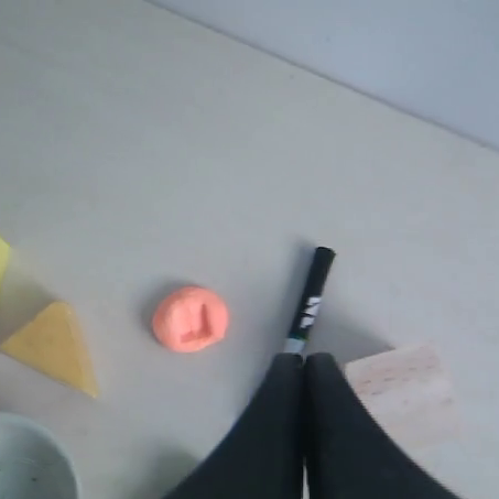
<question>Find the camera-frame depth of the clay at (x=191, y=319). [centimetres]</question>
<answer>approximately 40.0 cm</answer>
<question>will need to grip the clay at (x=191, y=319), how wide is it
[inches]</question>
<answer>approximately 2.3 in</answer>
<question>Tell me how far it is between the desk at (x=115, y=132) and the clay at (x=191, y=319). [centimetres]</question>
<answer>approximately 18.5 cm</answer>
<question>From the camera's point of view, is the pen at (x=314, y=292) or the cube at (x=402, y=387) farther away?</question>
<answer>the pen</answer>
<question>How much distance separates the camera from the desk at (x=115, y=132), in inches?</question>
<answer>approximately 18.5 in</answer>
